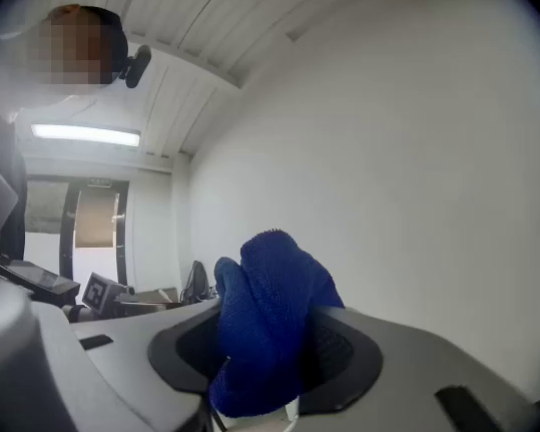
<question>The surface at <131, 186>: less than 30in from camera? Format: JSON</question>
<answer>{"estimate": false}</answer>
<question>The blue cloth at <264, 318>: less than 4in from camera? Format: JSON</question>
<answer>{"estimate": true}</answer>
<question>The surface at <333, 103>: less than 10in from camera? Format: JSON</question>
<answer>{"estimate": false}</answer>
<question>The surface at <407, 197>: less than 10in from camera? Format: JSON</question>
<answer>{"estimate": false}</answer>
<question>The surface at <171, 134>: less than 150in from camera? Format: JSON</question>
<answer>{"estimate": true}</answer>
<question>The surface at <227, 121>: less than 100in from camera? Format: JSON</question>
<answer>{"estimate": true}</answer>
